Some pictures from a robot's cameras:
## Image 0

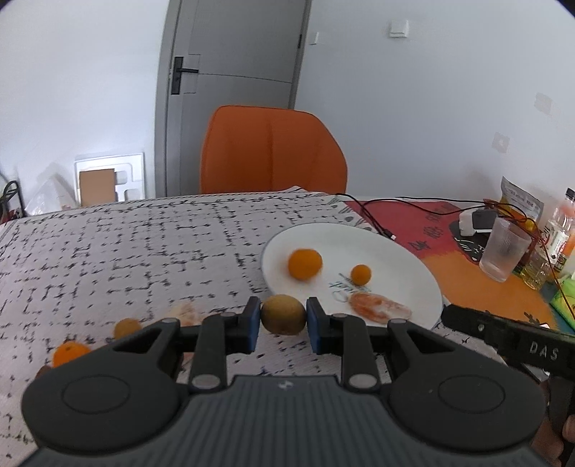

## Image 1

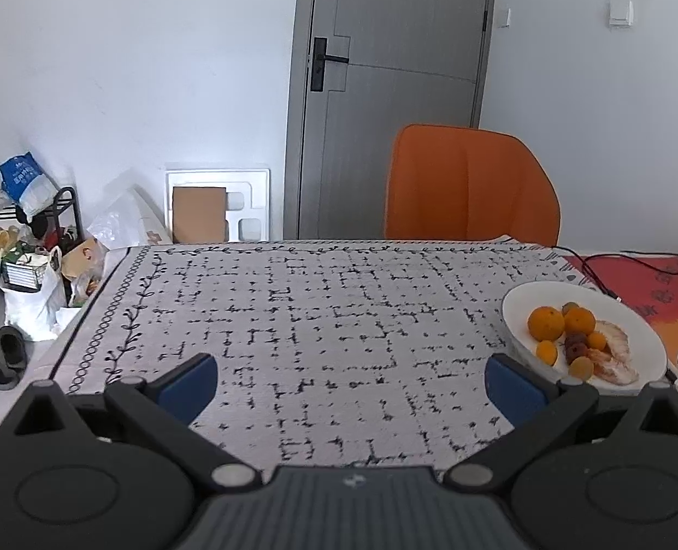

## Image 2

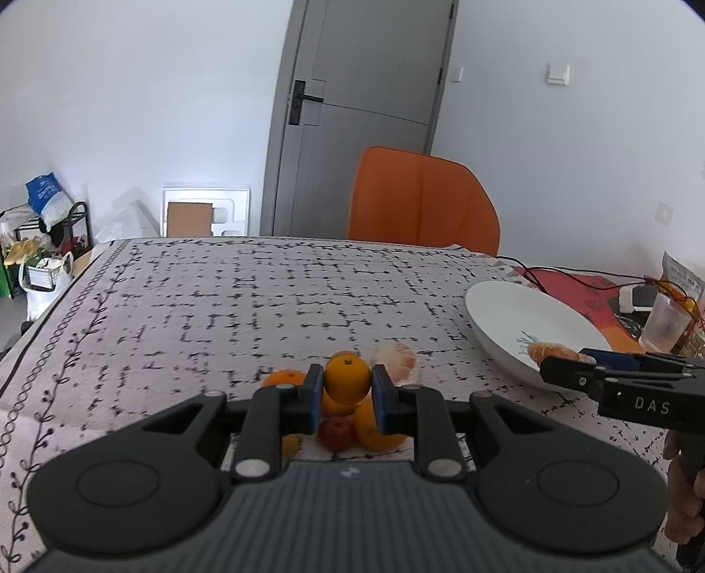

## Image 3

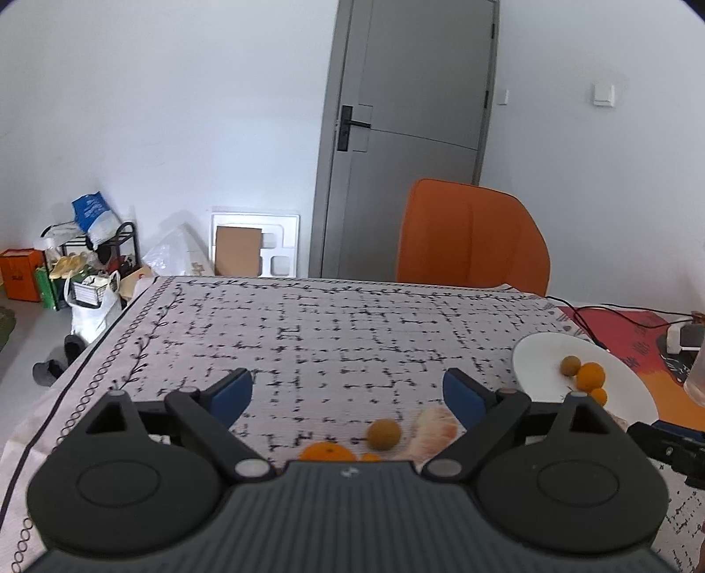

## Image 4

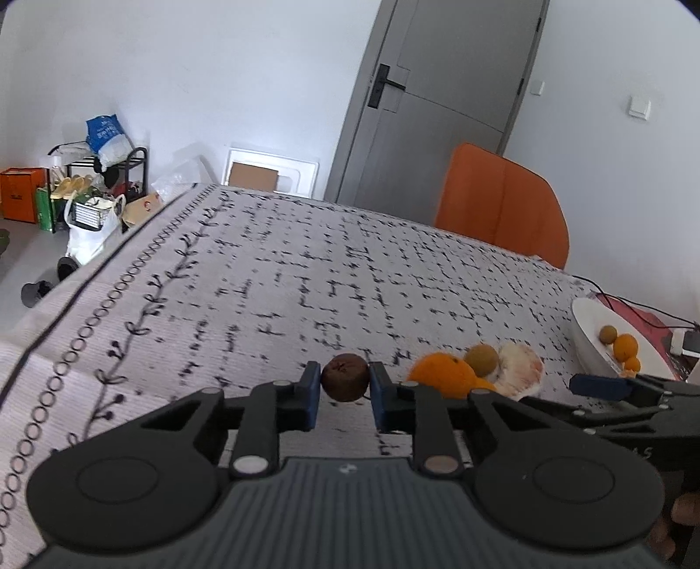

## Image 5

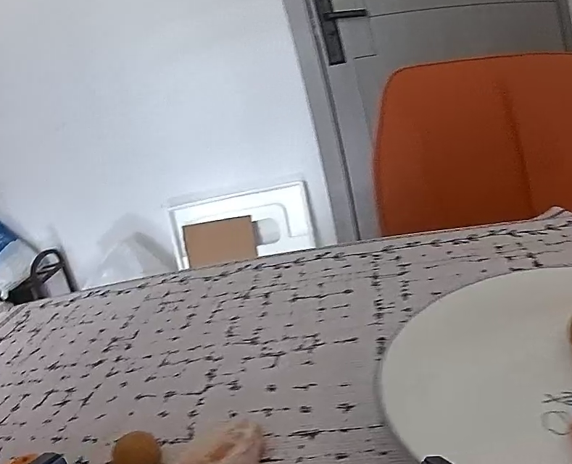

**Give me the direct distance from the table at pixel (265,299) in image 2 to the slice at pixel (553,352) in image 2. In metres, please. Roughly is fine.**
0.27 meters

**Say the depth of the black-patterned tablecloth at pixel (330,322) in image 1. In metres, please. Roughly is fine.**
0.42 meters

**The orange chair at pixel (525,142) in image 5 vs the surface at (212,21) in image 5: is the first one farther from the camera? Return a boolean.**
false

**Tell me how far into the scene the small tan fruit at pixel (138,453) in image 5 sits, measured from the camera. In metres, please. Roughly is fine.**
0.26 meters

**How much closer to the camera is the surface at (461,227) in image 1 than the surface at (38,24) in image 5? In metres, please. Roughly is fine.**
0.76 meters

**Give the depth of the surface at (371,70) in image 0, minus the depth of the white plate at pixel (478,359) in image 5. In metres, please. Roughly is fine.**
0.70 meters

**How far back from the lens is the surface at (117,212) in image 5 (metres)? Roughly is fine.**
1.87 meters

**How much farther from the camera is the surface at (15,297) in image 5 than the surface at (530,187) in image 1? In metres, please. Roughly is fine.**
0.93 meters

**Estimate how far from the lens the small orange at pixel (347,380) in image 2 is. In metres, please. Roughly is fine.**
0.13 meters

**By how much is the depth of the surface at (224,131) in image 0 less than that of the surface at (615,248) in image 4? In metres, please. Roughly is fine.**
0.19 meters

